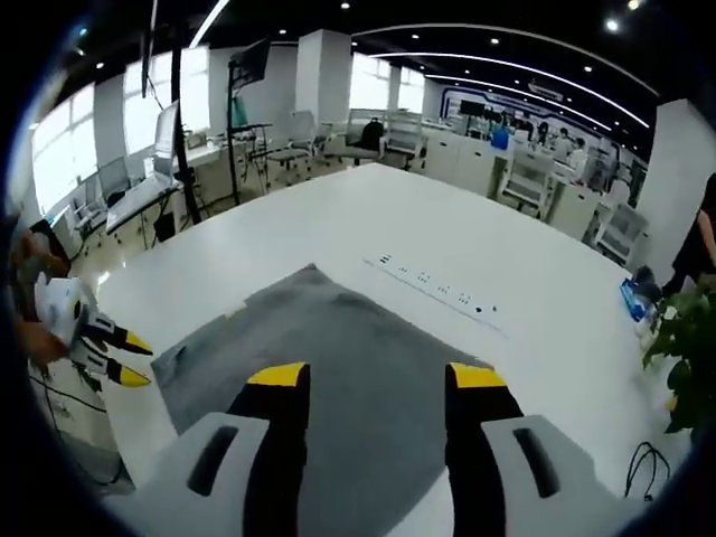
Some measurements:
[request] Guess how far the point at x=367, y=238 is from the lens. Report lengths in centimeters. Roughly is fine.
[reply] 52 centimeters
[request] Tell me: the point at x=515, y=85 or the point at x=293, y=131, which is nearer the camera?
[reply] The point at x=293, y=131
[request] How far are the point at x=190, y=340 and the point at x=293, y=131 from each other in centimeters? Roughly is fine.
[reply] 345 centimeters
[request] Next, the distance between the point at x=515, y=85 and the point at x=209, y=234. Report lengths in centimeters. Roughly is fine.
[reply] 720 centimeters
